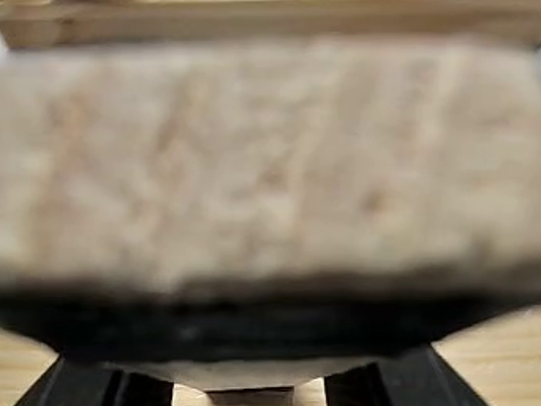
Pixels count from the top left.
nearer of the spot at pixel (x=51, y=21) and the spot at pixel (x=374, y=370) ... the spot at pixel (x=374, y=370)
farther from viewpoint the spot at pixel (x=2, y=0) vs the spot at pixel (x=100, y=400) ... the spot at pixel (x=2, y=0)
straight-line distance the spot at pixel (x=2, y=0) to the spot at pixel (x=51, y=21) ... 2.2 cm
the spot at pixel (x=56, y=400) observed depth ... 5.9 cm
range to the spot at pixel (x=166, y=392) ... 7.7 cm
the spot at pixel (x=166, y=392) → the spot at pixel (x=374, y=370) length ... 3.5 cm
